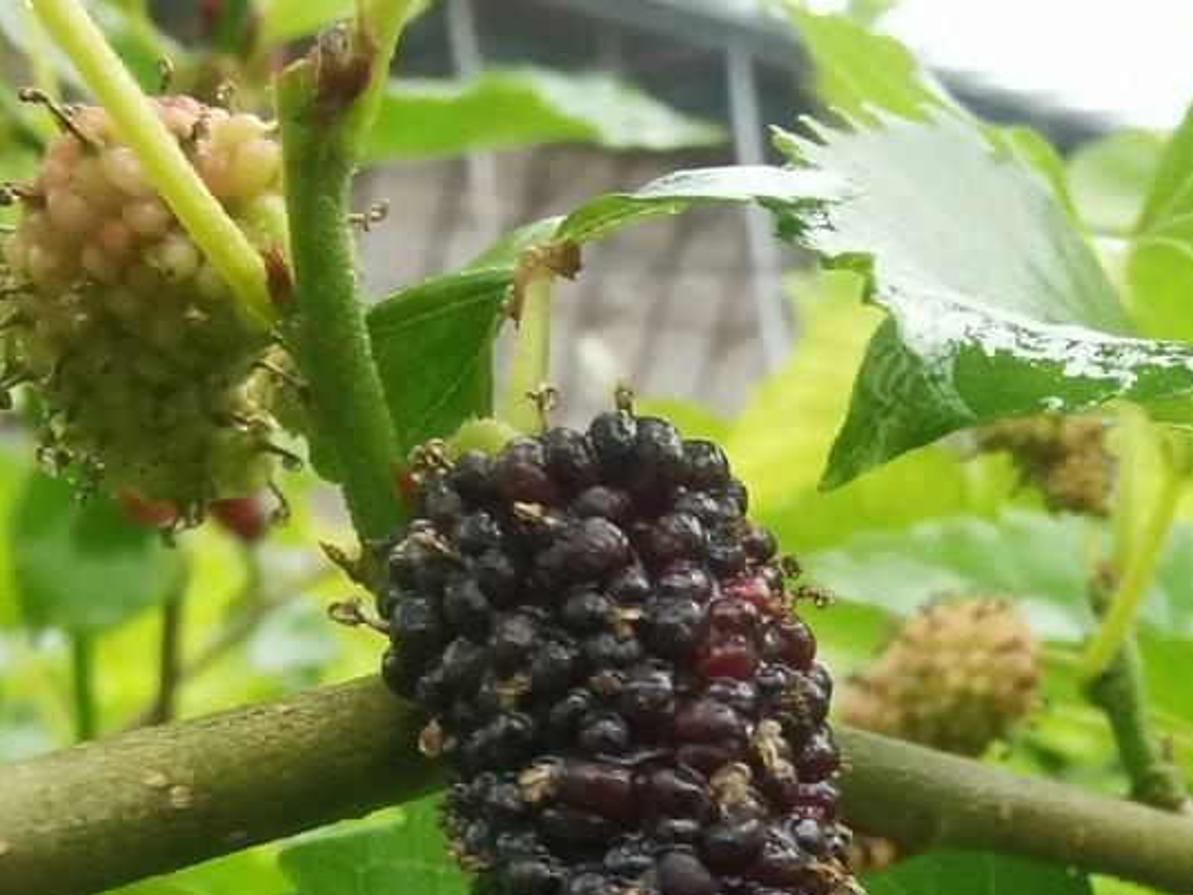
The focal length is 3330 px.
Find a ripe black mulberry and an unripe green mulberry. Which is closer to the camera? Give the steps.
Ripe black mulberry: at (646, 864), depth ~ 10.9 cm
Unripe green mulberry: at (136, 312), depth ~ 13.4 cm
Compare the depths: 10.9 < 13.4
Closer: ripe black mulberry
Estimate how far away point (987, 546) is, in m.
0.191
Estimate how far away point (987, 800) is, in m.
0.134
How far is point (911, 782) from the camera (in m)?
0.130
